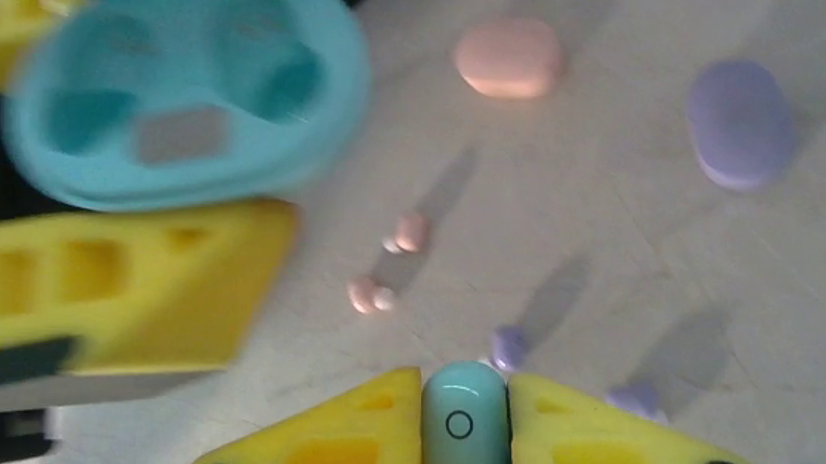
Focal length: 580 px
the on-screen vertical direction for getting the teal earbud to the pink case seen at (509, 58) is up
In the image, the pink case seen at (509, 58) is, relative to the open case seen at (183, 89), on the right.
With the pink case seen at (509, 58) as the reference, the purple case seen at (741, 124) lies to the right in the picture.
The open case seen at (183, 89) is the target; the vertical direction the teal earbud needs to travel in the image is up.
